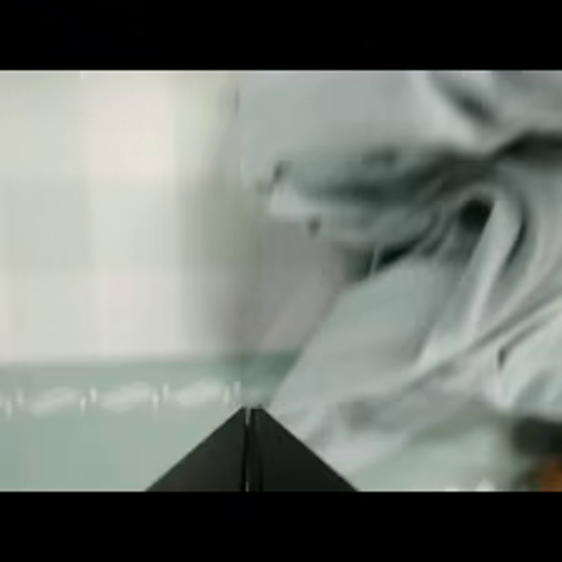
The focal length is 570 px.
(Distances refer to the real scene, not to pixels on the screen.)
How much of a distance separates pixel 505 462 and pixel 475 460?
0.058 feet

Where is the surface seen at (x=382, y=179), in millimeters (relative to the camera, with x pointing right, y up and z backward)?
(65, 62, -268)

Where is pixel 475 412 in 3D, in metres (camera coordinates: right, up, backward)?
(0.126, -0.055, -0.312)

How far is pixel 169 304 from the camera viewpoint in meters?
0.284

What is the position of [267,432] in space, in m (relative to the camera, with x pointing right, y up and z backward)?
(0.007, -0.036, -0.170)

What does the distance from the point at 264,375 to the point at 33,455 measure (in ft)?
0.410

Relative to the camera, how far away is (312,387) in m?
0.282

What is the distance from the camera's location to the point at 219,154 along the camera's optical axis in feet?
0.883

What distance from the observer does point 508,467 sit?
32.3 centimetres

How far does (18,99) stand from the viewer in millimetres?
256

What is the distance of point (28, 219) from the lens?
26.8cm

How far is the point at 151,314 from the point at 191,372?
36 mm

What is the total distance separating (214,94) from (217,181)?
0.039 m

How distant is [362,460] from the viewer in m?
0.307

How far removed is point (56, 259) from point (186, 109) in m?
0.093

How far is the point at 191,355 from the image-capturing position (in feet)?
0.955

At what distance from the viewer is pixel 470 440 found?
0.317 meters

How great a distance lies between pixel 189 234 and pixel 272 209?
0.042 metres
